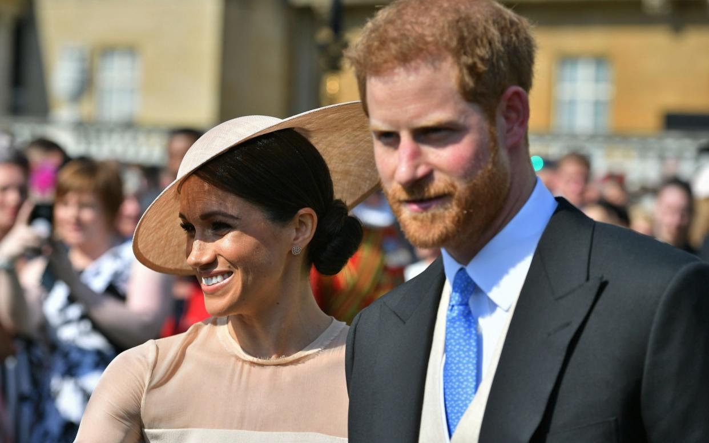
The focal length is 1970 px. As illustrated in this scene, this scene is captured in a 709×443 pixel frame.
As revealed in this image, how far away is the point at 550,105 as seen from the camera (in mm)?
50625

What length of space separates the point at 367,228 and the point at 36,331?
72.0 inches

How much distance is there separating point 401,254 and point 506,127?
759 cm

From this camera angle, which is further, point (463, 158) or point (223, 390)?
point (223, 390)

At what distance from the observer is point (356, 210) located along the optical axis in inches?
590

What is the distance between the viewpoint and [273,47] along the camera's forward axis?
177ft

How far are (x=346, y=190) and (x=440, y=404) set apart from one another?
2.21m

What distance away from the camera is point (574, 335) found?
411 cm

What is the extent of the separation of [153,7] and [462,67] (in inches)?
1877

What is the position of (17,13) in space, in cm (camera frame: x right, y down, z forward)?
(-882, -544, 5141)

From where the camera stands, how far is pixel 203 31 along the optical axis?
50094 mm

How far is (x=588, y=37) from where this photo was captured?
4987 cm

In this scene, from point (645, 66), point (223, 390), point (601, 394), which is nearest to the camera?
point (601, 394)

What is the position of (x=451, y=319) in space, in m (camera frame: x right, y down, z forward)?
(0.23, 0.23, 4.58)

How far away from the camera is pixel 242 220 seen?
5715 mm

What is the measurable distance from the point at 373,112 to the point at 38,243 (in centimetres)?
479

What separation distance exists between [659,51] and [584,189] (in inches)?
1379

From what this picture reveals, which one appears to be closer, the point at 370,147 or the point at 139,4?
the point at 370,147

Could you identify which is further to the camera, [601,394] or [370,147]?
[370,147]

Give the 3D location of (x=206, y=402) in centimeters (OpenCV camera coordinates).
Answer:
(-43, 53, 576)

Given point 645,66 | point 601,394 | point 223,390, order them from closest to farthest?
1. point 601,394
2. point 223,390
3. point 645,66

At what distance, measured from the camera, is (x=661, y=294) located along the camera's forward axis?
13.0 ft

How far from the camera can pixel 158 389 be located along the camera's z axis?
5.68 m
